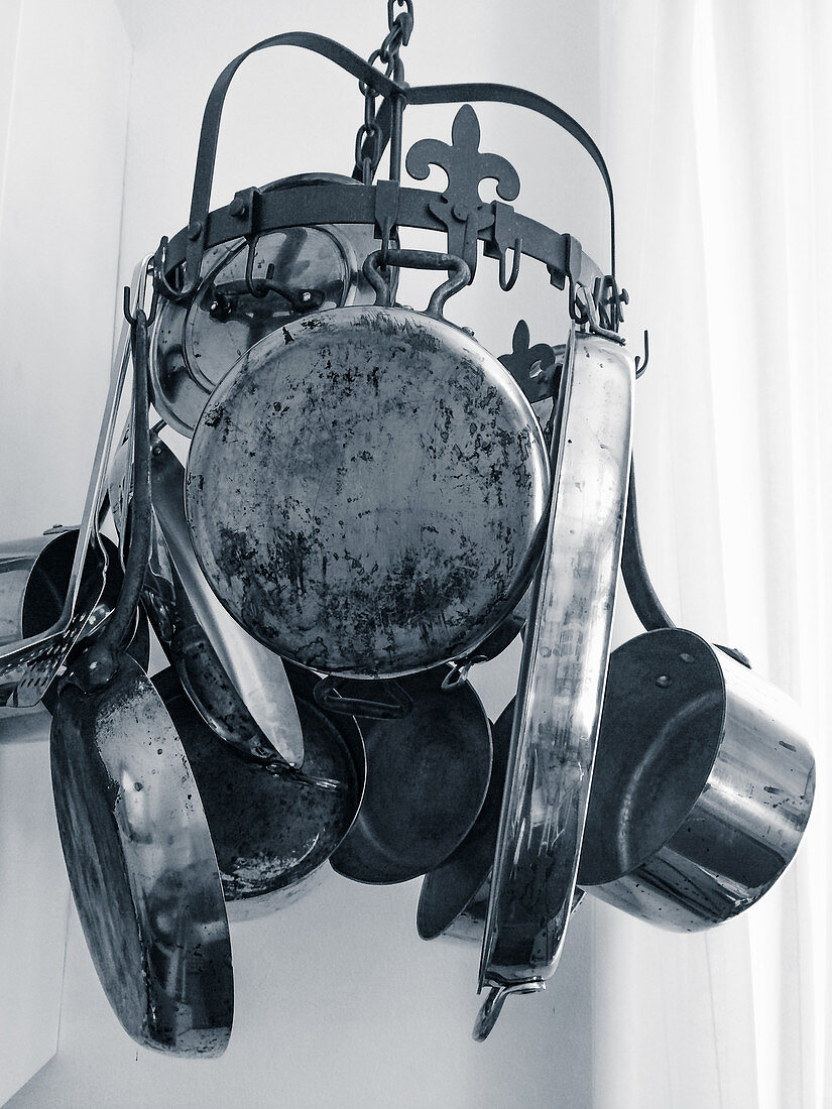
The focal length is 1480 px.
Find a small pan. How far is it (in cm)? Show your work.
Pixel: (140, 821)
Endpoints: (140, 311), (162, 1049)
Span in the image = √((162 − 140)² + (1049 − 311)²) = 738 px
Actual span ≈ 47.8 cm
Distance = focal length × actual span ÷ span in the image = 1480 × 47.8 ÷ 738 = 95.9 cm
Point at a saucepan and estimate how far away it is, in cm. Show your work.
Pixel: (691, 774)
Endpoints: (631, 478), (705, 928)
Span in the image = √((705 − 631)² + (928 − 478)²) = 456 px
Actual span ≈ 34.2 cm
Distance = focal length × actual span ÷ span in the image = 1480 × 34.2 ÷ 456 = 111.0 cm
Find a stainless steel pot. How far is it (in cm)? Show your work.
Pixel: (368, 488)
Endpoints: (339, 671), (405, 252)
Span in the image = √((405 − 339)² + (671 − 252)²) = 424 px
Actual span ≈ 27.2 cm
Distance = focal length × actual span ÷ span in the image = 1480 × 27.2 ÷ 424 = 94.9 cm
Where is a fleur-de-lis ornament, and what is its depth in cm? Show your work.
Pixel: (463, 181)
Endpoints: (463, 104), (472, 275)
Span in the image = √((472 − 463)² + (275 − 104)²) = 171 px
Actual span ≈ 11.7 cm
Distance = focal length × actual span ÷ span in the image = 1480 × 11.7 ÷ 171 = 101.3 cm
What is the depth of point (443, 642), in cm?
94.5
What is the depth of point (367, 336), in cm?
96.3
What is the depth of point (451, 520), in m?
0.94
